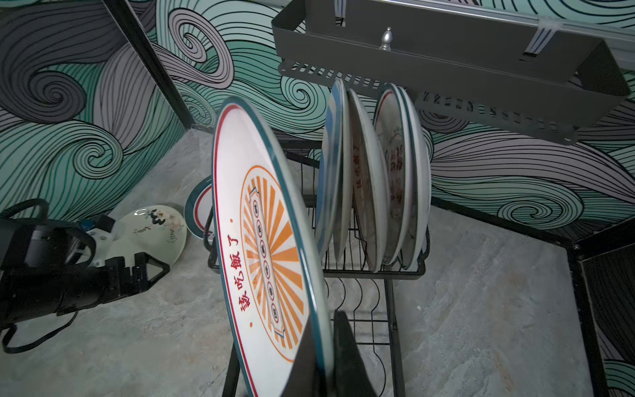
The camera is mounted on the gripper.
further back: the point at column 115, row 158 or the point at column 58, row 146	the point at column 115, row 158
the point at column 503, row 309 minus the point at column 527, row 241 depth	-7.7 cm
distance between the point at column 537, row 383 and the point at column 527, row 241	28.6 cm
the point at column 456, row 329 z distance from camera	46.0 cm
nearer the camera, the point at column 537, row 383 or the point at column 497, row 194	the point at column 537, row 383
